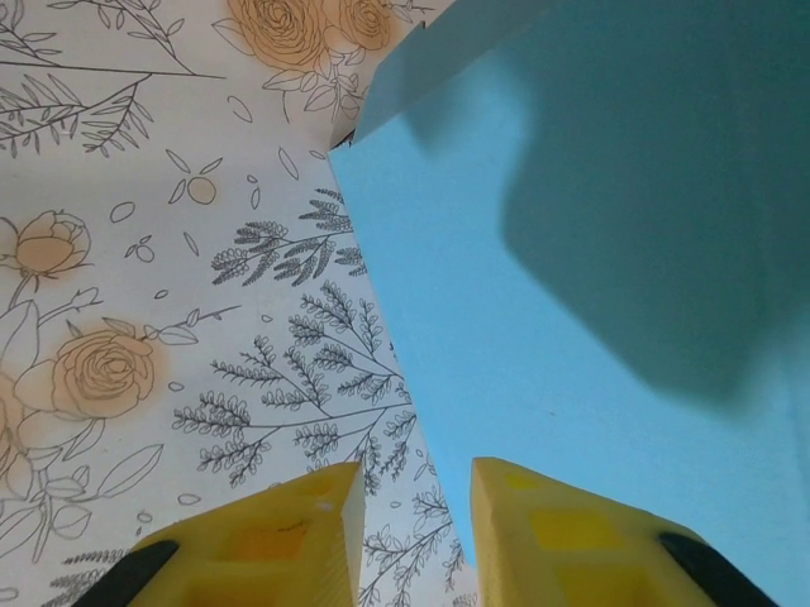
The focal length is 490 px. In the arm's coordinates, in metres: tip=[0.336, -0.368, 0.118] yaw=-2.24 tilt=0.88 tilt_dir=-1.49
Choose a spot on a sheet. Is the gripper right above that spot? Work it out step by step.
Sheet: pixel (198, 357)
Where the gripper would land: (228, 429)
Gap right in the picture ≈ -0.011 m
Gap up in the picture ≈ 0.025 m
Picture right, in the arm's axes = (cos(yaw), sin(yaw)) = (cos(-2.24), sin(-2.24)) = (-0.620, -0.784)
Picture up, in the arm's axes = (-sin(yaw), cos(yaw)) = (0.784, -0.620)
Move = gap right × picture right + gap up × picture up = -0.011 × (-0.620, -0.784) + 0.025 × (0.784, -0.620) = (0.026, -0.007) m
Target = tip + move = (0.336, -0.368) + (0.026, -0.007) = (0.362, -0.375) m
Length of the move = √(0.026² + (-0.007)²) = 0.027 m
Lined up (within 0.02 m)? 0.027 ≥ 0.02, so no
